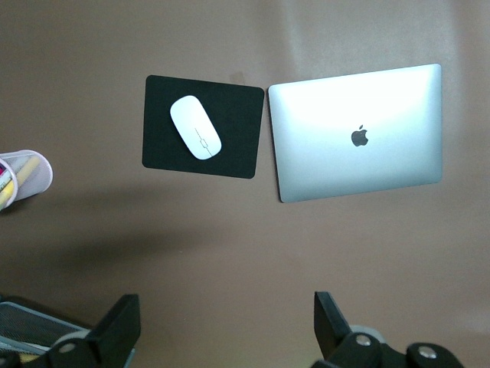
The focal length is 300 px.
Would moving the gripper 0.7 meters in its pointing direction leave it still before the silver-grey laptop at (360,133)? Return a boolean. False
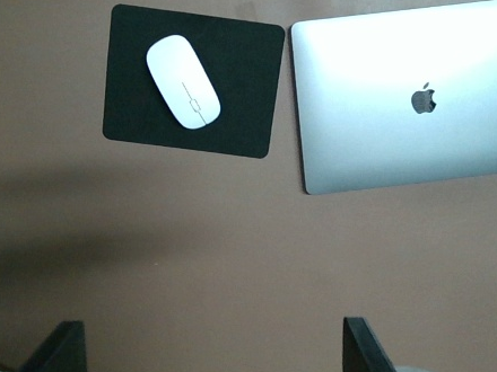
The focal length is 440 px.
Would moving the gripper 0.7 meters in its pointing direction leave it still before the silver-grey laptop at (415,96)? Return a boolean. False
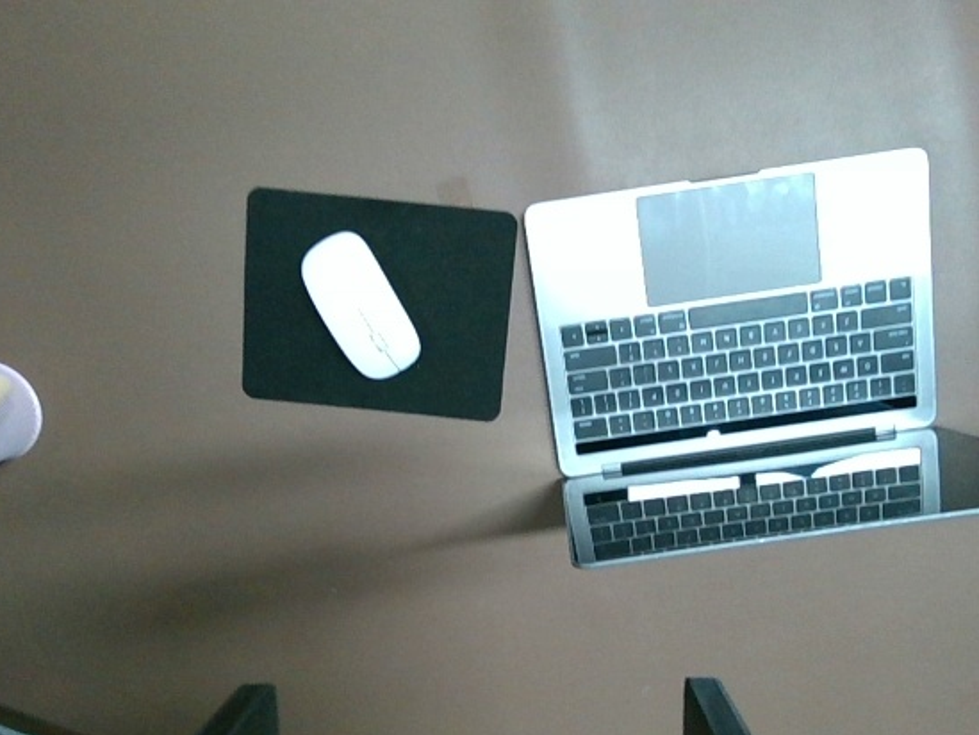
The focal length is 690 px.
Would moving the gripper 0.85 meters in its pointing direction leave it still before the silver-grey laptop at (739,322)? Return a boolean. False
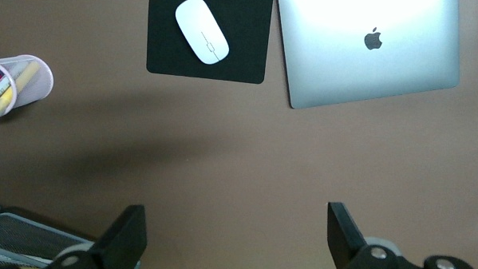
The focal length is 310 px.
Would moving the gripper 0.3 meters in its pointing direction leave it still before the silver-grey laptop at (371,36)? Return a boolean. True
